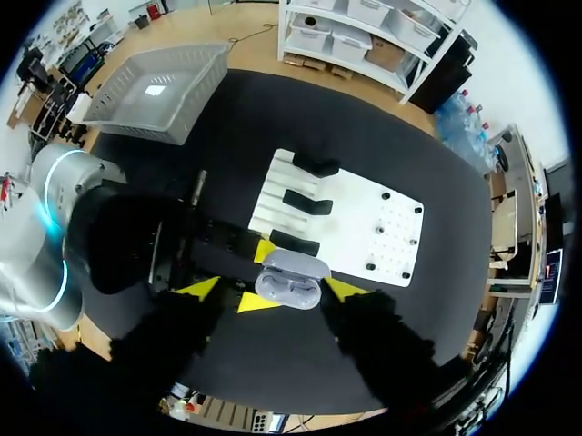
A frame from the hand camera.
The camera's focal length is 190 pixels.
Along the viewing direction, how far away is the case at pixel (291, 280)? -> Somewhere near 13 centimeters.
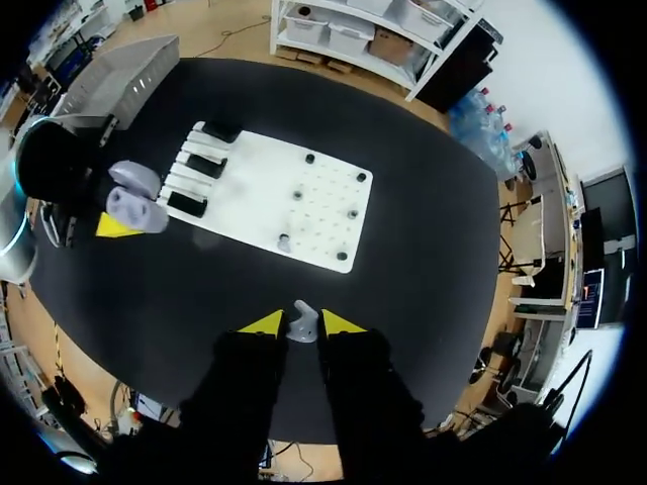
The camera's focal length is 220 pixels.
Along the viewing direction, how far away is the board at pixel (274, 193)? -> Somewhere near 28 centimeters.
